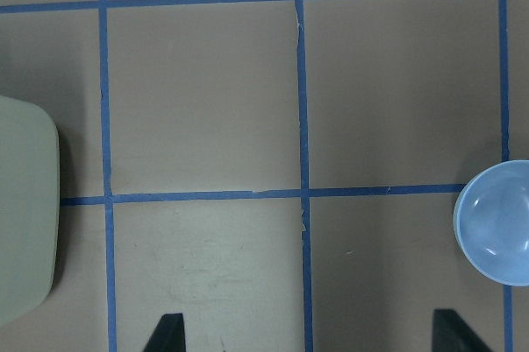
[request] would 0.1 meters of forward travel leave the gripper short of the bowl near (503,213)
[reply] yep
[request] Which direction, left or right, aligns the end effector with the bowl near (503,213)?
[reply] Right, that's it.
